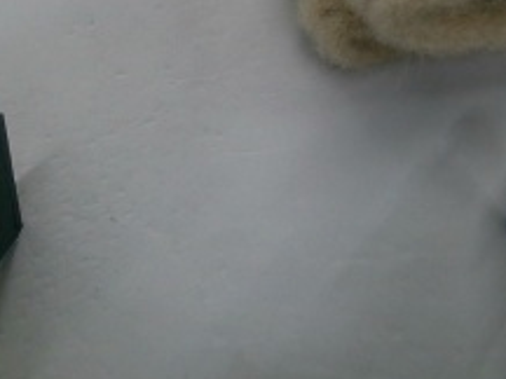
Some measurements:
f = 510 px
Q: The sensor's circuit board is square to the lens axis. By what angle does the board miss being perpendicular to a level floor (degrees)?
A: 70
